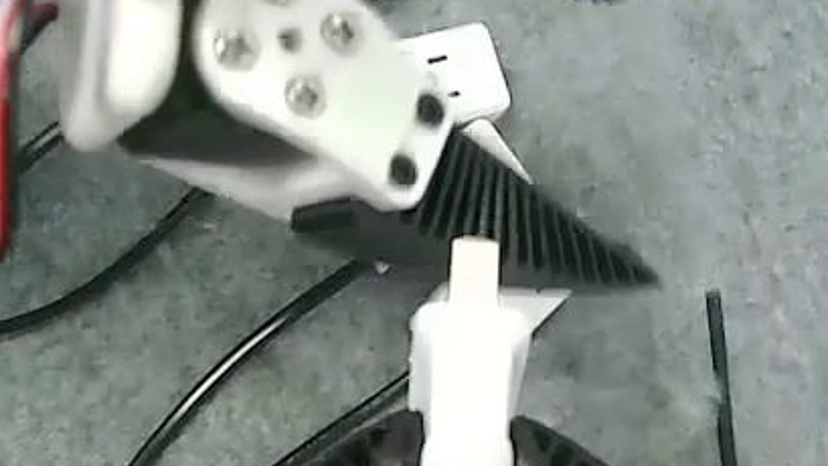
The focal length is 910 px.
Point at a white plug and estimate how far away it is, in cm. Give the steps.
Pixel: (460, 55)
Endpoints: (442, 30), (472, 121)
Apparent size = √((472 − 442)² + (121 − 30)²) = 96 px
Physical size ≈ 3.2 cm
Distance from the camera = focal length × physical size ÷ apparent size = 910 × 3.2 ÷ 96 = 30.3 cm
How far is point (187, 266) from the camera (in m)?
0.280
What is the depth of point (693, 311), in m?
0.329
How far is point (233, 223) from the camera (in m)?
0.285
